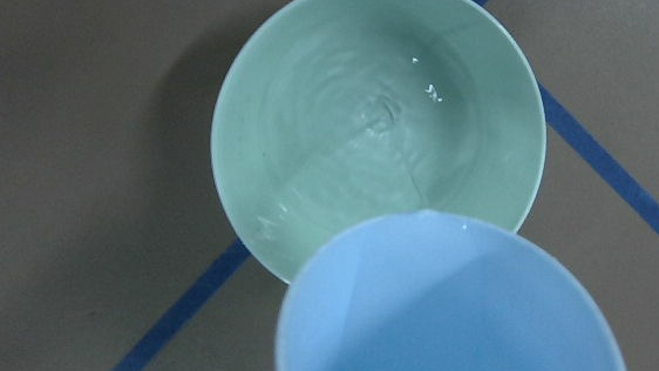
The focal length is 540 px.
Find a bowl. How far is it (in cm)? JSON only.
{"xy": [381, 98], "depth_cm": 22.9}
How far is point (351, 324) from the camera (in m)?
0.153
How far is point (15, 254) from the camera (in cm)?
23.0
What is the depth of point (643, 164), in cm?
25.2
